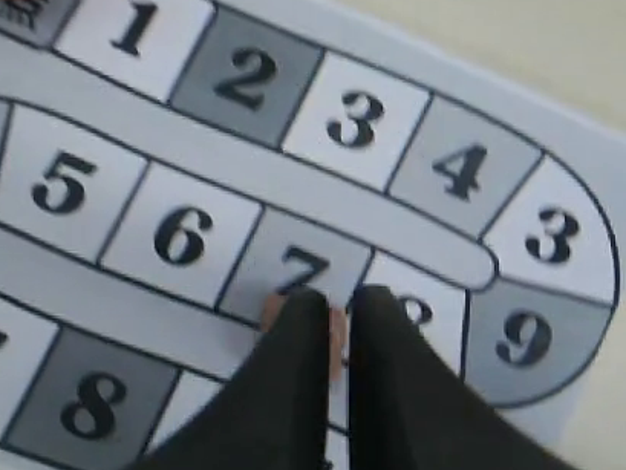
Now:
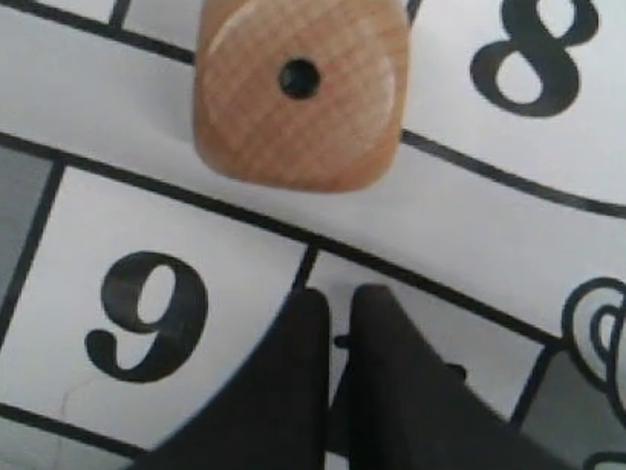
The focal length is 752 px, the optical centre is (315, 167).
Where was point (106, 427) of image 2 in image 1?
out of view
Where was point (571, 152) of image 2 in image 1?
hidden
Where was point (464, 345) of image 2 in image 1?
out of view
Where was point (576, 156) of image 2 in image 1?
hidden
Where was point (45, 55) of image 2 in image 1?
[182, 321]
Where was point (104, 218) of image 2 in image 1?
[200, 399]
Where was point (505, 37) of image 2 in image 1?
hidden
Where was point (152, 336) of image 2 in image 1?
hidden
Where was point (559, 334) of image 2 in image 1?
hidden
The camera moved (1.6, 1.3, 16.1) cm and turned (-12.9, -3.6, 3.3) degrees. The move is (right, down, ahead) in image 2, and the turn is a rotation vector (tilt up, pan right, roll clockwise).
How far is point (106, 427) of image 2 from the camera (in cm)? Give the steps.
Same point in image 1: out of view, so can't triangulate
Depth ≈ 13.7 cm
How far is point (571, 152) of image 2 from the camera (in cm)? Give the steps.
Same point in image 1: hidden, so can't triangulate
Depth ≈ 13.4 cm
